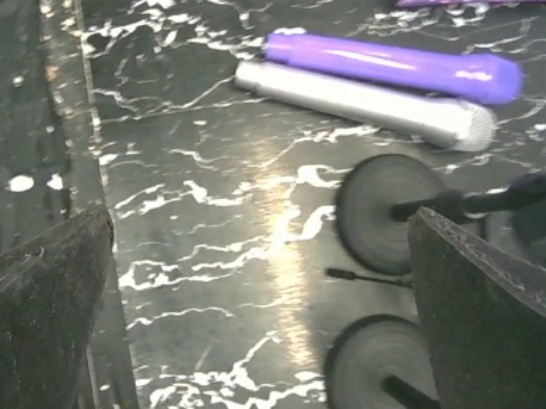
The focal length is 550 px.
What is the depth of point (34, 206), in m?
0.467
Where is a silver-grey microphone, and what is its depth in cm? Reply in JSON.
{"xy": [450, 122], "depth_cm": 48.1}
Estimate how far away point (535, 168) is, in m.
0.533
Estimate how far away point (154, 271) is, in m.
0.470
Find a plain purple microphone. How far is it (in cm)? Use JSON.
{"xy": [483, 79], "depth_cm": 49.1}
